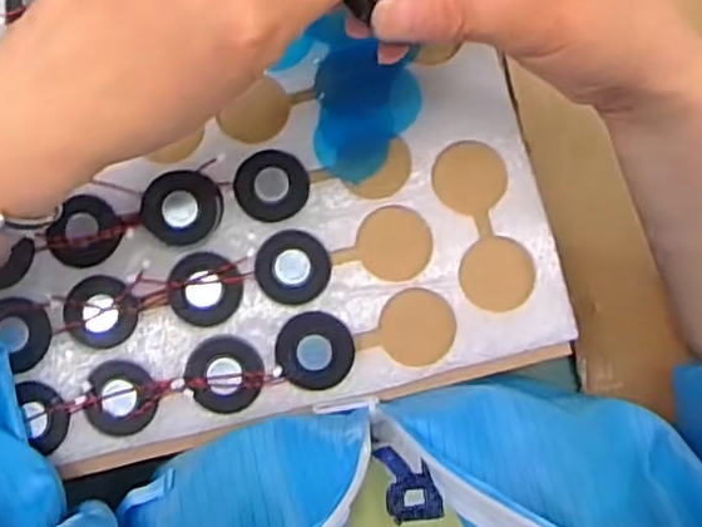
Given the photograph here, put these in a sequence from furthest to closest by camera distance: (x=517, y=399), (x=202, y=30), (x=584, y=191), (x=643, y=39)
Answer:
(x=584, y=191)
(x=517, y=399)
(x=643, y=39)
(x=202, y=30)

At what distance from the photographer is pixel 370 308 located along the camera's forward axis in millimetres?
355

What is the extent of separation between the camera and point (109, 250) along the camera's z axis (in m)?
0.361

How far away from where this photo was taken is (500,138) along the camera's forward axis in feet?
1.211

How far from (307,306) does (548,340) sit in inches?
4.33

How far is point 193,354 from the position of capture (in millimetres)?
350

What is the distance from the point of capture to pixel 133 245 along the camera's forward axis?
1.174 ft

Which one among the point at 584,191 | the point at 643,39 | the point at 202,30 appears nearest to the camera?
the point at 202,30

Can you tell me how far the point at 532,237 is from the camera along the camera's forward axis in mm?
363

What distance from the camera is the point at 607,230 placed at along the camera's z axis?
1.521ft

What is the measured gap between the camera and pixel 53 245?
1.176 feet

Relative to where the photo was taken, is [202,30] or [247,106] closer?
[202,30]

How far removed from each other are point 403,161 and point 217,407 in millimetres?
141

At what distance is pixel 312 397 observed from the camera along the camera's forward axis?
350mm

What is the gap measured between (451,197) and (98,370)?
18.0 cm

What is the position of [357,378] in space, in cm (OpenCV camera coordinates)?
(0.3, 5.1, 35.1)

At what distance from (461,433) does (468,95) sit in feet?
0.511

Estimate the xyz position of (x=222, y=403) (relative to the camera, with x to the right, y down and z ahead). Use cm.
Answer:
(-5.7, 6.3, 34.8)

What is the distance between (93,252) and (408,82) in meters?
0.167

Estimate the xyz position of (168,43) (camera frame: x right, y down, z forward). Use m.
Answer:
(-0.053, -0.064, 0.227)

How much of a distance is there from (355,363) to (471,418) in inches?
2.27

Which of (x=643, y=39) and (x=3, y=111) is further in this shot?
(x=643, y=39)

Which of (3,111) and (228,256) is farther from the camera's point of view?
(228,256)
